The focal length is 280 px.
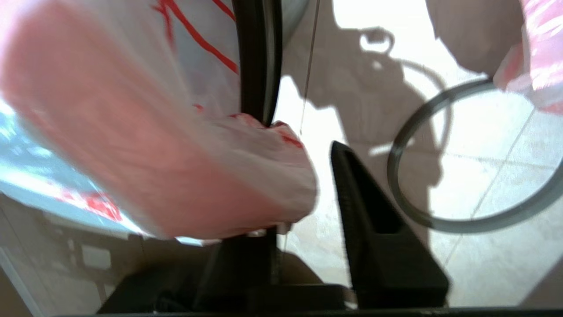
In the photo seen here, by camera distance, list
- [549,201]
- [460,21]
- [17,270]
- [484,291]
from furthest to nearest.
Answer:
1. [17,270]
2. [484,291]
3. [549,201]
4. [460,21]

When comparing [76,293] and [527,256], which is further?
[76,293]

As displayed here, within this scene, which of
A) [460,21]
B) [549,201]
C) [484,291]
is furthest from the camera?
[484,291]

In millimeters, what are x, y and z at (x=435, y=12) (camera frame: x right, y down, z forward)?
(186, -174, 338)

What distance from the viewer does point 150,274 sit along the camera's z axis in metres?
0.575

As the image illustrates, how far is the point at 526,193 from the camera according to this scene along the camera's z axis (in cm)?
43.9

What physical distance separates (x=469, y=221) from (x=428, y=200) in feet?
0.276

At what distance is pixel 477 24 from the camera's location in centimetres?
34.1

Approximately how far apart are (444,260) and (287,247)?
30.3 cm

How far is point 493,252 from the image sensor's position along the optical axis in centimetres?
50.6

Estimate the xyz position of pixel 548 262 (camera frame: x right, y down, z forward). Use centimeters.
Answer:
(47.8, 18.6, 49.9)

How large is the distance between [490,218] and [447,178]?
0.377 feet

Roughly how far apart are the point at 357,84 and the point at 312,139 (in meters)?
0.107

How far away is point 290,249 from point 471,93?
1.344 feet

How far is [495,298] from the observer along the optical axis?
564 mm

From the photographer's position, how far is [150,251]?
630 millimetres

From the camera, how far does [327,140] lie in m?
0.447

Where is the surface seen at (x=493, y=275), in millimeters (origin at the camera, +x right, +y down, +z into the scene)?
(408, 224, 535)

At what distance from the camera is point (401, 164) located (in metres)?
0.447

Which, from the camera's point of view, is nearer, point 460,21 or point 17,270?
point 460,21

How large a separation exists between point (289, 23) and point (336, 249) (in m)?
0.414

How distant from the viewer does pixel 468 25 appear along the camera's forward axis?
1.122 ft

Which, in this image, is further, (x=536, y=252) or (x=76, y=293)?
(x=76, y=293)
